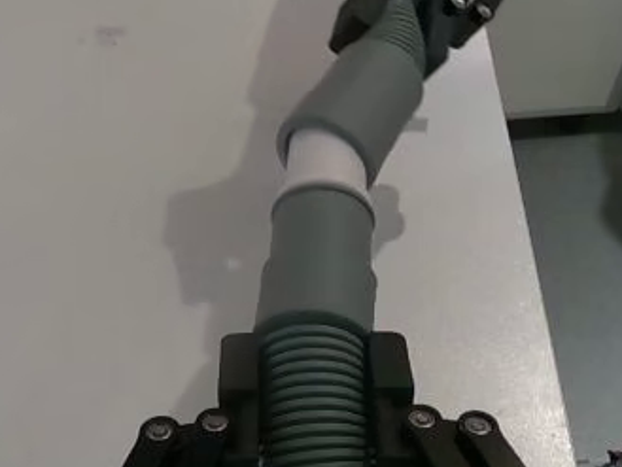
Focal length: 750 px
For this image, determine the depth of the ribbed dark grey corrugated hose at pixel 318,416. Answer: The camera is 15.0 cm from the ribbed dark grey corrugated hose at pixel 318,416.
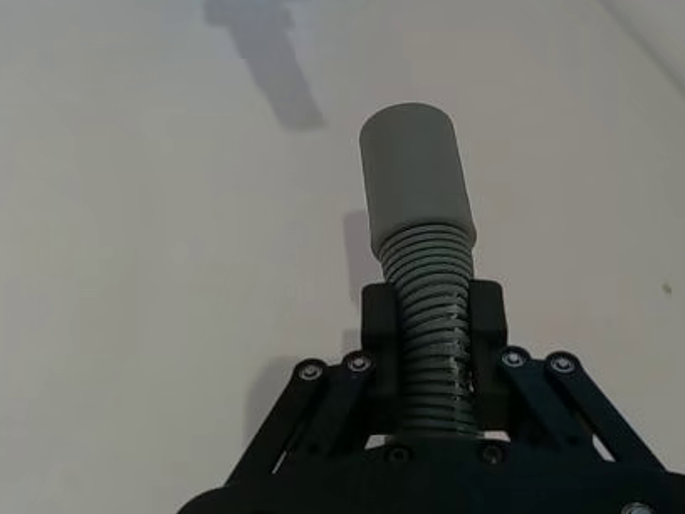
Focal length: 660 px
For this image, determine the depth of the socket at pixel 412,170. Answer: The camera is 17.9 cm from the socket at pixel 412,170.
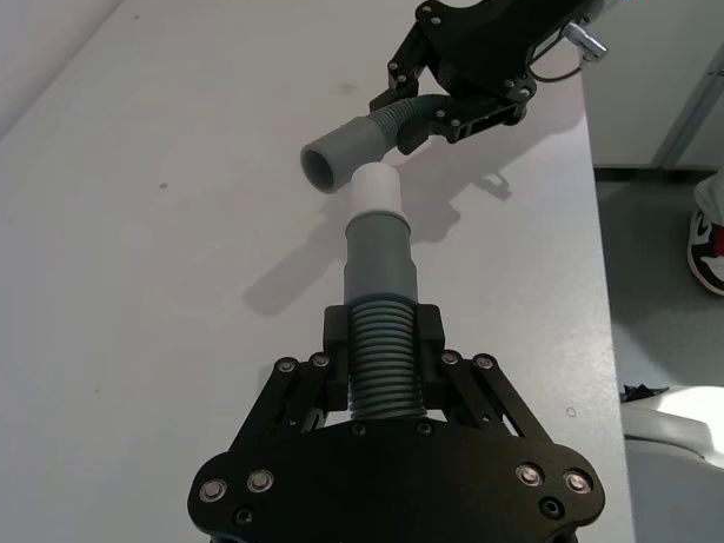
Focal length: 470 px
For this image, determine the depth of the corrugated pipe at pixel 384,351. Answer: The camera is 15.3 cm from the corrugated pipe at pixel 384,351.
